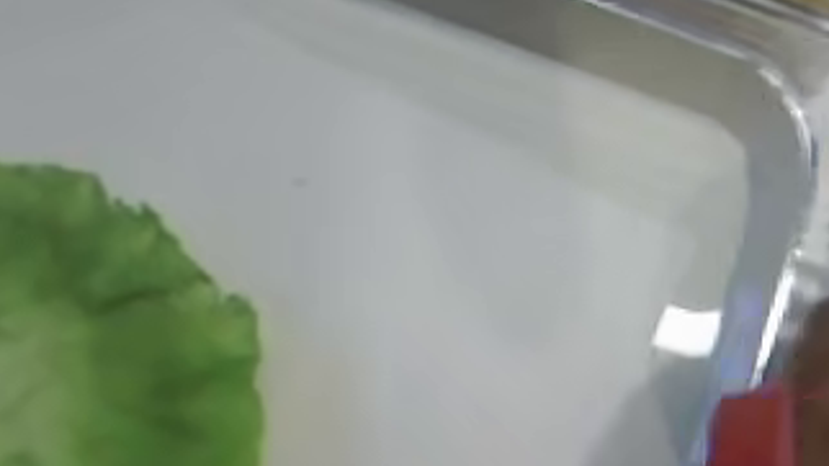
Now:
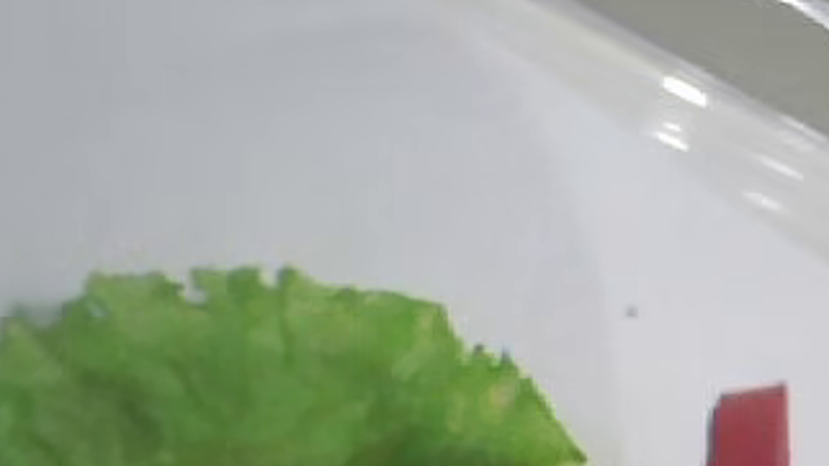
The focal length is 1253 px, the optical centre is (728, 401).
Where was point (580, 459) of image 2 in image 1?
[207, 281]
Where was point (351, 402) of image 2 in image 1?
[31, 247]
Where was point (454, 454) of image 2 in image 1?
[110, 281]
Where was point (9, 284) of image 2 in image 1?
out of view
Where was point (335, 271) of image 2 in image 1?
[61, 165]
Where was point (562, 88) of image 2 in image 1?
[243, 16]
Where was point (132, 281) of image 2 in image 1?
out of view
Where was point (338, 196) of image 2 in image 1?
[62, 111]
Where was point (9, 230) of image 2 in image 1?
out of view
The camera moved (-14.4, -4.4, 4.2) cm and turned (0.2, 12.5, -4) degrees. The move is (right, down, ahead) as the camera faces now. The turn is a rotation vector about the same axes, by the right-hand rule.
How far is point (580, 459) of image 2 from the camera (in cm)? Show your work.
In image 1: (207, 281)
Lens distortion: small
Corrected for the turn = (207, 281) rotated by (-0.2, -12.5, 4) degrees = (-140, 219)
Disparity in x = -140 - 580 = -720 px
Pixels from centre = -140 - 728 = -868 px
Depth = (focal length * move right - pixels from centre * move ahead) / disparity = (1253 * (-14.4) - (-868) * 4.2) / (-720) = (-18043.2 - (-3645.6)) / (-720) = -14397.6 / (-720) = 20.0 cm
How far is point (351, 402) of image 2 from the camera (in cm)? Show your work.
In image 1: (31, 247)
Lens distortion: too large to triangulate
Depth by eye ≈ 19.1 cm
